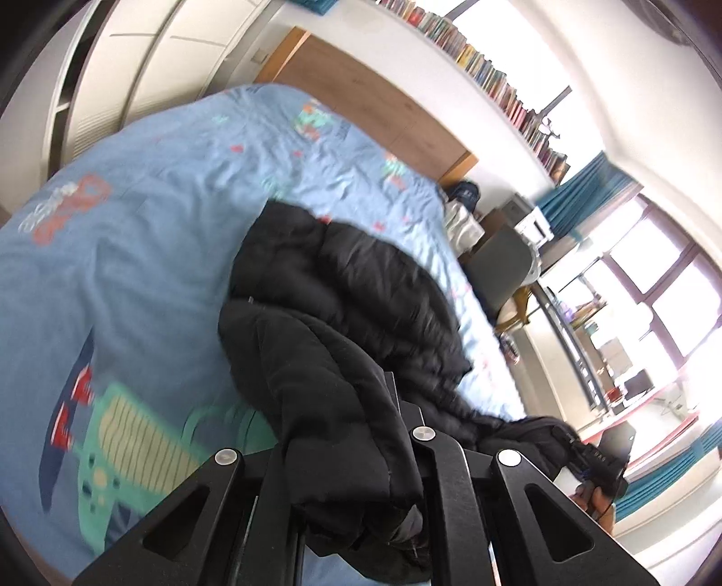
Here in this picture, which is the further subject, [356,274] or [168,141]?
[168,141]

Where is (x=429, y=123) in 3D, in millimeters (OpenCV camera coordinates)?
(422, -1234, 1524)

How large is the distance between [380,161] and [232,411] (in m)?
1.47

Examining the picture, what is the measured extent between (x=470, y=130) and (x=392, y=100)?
1.970 ft

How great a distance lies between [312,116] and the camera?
1.19 m

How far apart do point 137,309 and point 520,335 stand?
2.47 meters

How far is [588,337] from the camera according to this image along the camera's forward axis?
62.93 inches

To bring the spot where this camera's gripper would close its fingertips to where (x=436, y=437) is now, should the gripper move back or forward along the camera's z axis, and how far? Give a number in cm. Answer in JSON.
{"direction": "back", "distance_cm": 5.0}

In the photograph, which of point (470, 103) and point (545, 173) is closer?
point (470, 103)

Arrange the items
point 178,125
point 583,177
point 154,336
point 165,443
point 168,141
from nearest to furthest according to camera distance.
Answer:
point 165,443
point 154,336
point 168,141
point 178,125
point 583,177

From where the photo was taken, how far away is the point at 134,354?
235 mm

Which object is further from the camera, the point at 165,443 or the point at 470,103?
the point at 470,103

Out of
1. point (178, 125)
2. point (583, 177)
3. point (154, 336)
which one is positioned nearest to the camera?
point (154, 336)

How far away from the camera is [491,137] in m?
1.61

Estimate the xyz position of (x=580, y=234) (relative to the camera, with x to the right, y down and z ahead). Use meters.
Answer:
(1.883, -0.644, 1.843)

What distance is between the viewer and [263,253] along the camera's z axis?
37.5 centimetres

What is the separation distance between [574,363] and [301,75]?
2.41 meters

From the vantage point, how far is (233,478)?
57 mm

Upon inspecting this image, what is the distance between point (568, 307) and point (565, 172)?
47.12 inches

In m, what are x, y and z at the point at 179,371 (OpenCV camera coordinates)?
(-0.220, 0.075, 0.267)

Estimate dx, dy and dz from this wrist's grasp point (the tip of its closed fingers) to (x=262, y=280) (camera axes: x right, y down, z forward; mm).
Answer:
(-136, -71, 216)

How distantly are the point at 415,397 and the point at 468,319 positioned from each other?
0.58 m

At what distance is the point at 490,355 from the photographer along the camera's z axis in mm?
864

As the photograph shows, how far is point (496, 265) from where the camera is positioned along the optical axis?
1585mm

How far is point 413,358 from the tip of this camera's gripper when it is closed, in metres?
0.33

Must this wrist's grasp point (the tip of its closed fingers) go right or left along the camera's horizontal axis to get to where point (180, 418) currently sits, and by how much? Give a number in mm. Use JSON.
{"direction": "left", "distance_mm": 205}

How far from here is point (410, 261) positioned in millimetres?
527
